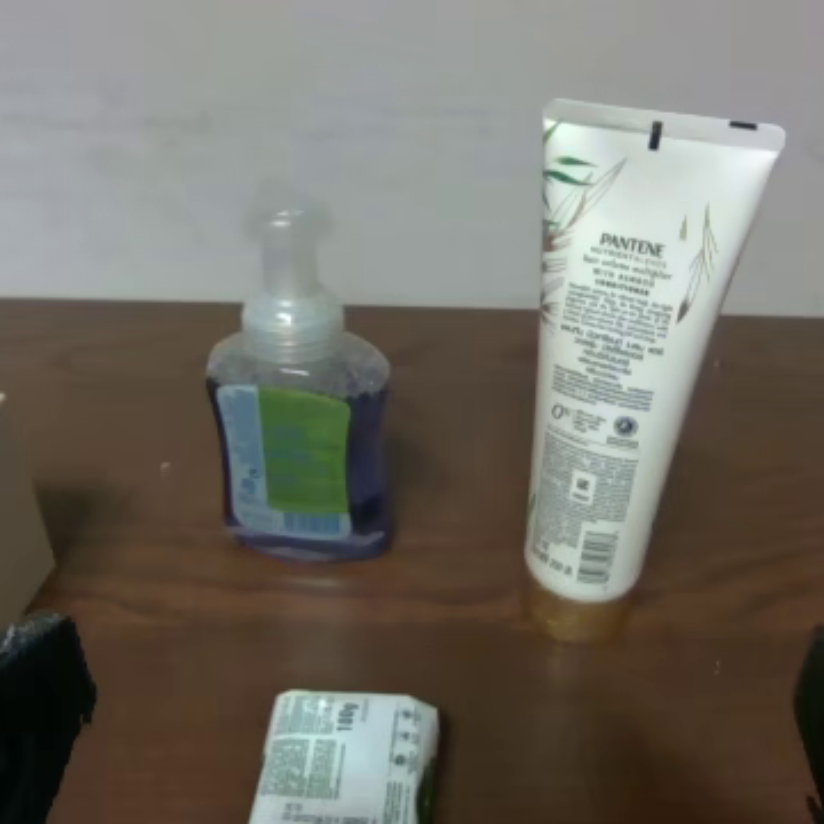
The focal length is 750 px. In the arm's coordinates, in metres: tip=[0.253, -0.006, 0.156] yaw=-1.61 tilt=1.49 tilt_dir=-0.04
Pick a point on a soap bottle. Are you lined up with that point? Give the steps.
Soap bottle: pixel (296, 374)
Going straight down, the gripper lands: below the picture
Offset right in the picture ≈ -0.056 m
Offset up in the picture ≈ 0.204 m
Picture right, in the arm's axes = (cos(yaw), sin(yaw)) = (cos(-1.61), sin(-1.61)) = (-0.039, -0.999)
Picture up, in the arm's axes = (-sin(yaw), cos(yaw)) = (0.999, -0.039)
Move = offset right × picture right + offset up × picture up = -0.056 × (-0.039, -0.999) + 0.204 × (0.999, -0.039) = (0.206, 0.048) m
Goal = tip + move = (0.253, -0.006) + (0.206, 0.048) = (0.459, 0.042) m
Distance to move = √(0.206² + 0.048²) = 0.212 m
Lined up (within 0.02 m)? 0.212 ≥ 0.02, so no
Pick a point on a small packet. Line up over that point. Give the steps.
Small packet: pixel (353, 740)
Going straight down, the gripper lands: below the picture
Offset right in the picture ≈ -0.027 m
Offset up in the picture ≈ 0.092 m
Picture right, in the arm's axes = (cos(yaw), sin(yaw)) = (cos(-1.61), sin(-1.61)) = (-0.039, -0.999)
Picture up, in the arm's axes = (-sin(yaw), cos(yaw)) = (0.999, -0.039)
Move = offset right × picture right + offset up × picture up = -0.027 × (-0.039, -0.999) + 0.092 × (0.999, -0.039) = (0.093, 0.023) m
Goal = tip + move = (0.253, -0.006) + (0.093, 0.023) = (0.346, 0.017) m
Distance to move = √(0.093² + 0.023²) = 0.096 m
Lined up to begin with (within 0.02 m)? 0.096 ≥ 0.02, so no
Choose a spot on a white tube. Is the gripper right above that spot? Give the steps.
White tube: pixel (653, 172)
Going straight down, the gripper lands: below the picture
Offset right in the picture ≈ 0.067 m
Offset up in the picture ≈ 0.169 m
Picture right, in the arm's axes = (cos(yaw), sin(yaw)) = (cos(-1.61), sin(-1.61)) = (-0.039, -0.999)
Picture up, in the arm's axes = (-sin(yaw), cos(yaw)) = (0.999, -0.039)
Move = offset right × picture right + offset up × picture up = 0.067 × (-0.039, -0.999) + 0.169 × (0.999, -0.039) = (0.166, -0.074) m
Goal = tip + move = (0.253, -0.006) + (0.166, -0.074) = (0.419, -0.080) m
Distance to move = √(0.166² + (-0.074)²) = 0.182 m
Lined up (within 0.02 m)? 0.182 ≥ 0.02, so no
